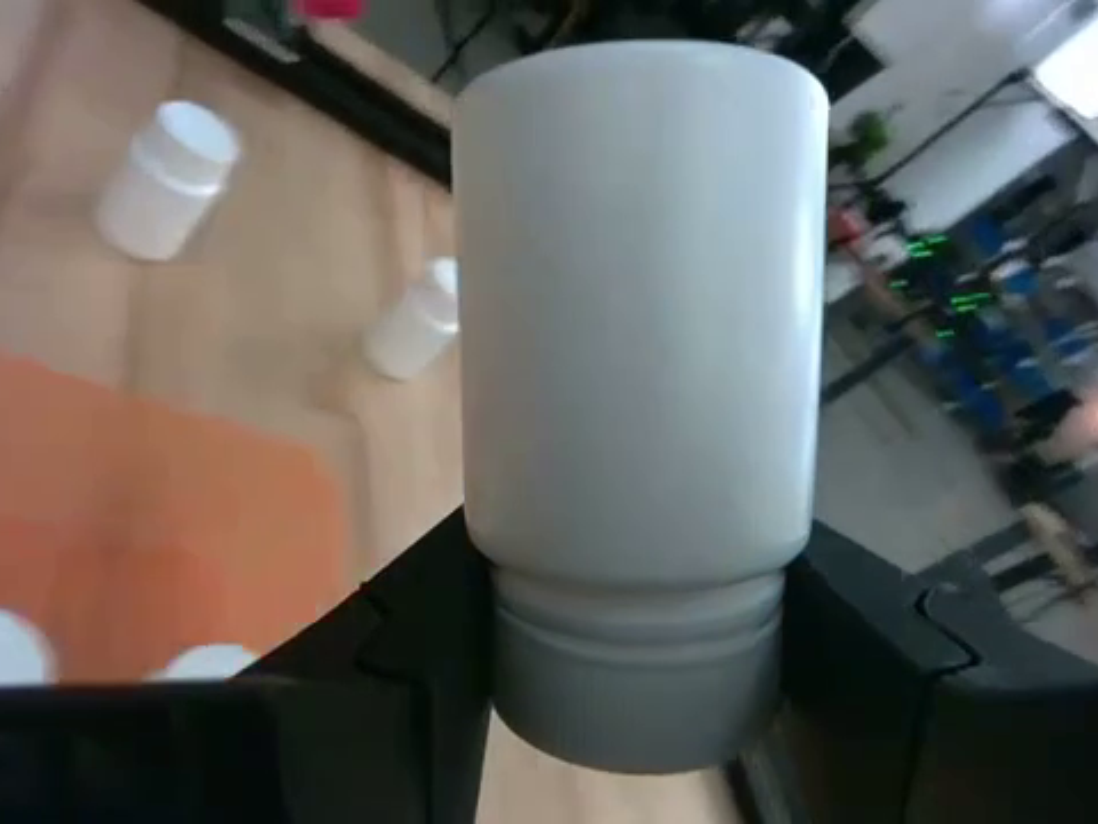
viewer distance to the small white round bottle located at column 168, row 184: 33.3 centimeters
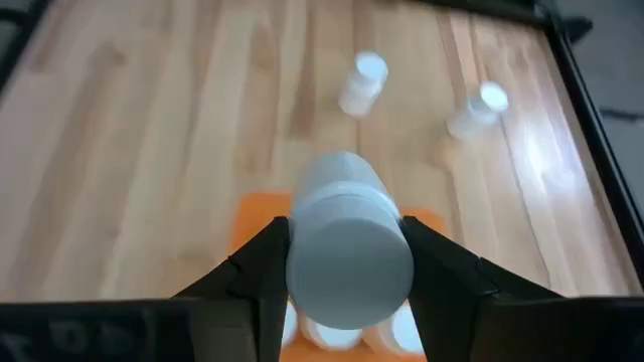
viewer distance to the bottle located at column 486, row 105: 36.8 centimeters
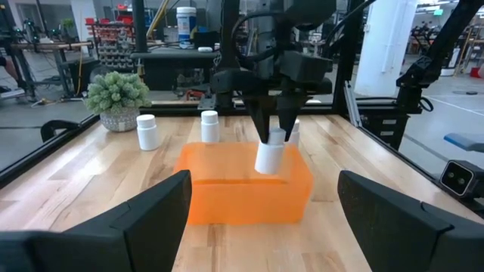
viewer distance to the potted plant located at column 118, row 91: 60.4 centimeters
